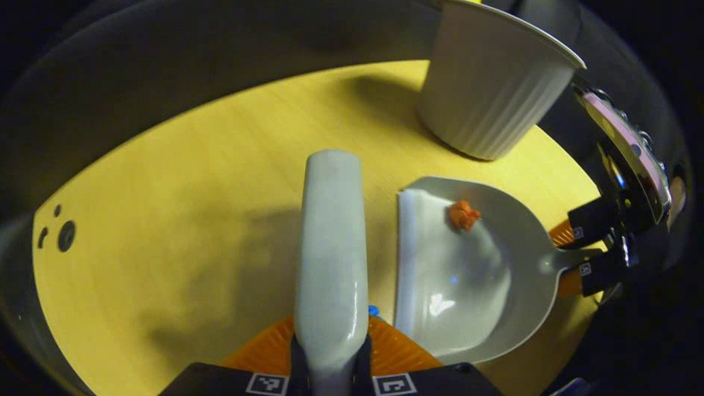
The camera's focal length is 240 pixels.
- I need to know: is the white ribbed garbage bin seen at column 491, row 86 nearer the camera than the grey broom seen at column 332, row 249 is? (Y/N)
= N
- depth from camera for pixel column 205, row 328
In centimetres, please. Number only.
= 15.0
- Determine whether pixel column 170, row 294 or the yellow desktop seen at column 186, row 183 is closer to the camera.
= pixel column 170, row 294
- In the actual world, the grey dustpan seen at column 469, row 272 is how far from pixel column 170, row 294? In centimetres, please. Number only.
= 30.1
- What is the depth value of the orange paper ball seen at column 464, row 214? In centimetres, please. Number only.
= 23.7
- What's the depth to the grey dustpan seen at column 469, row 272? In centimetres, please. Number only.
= 21.8
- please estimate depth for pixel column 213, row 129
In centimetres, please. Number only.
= 28.6
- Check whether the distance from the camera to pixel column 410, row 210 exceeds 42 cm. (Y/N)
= N
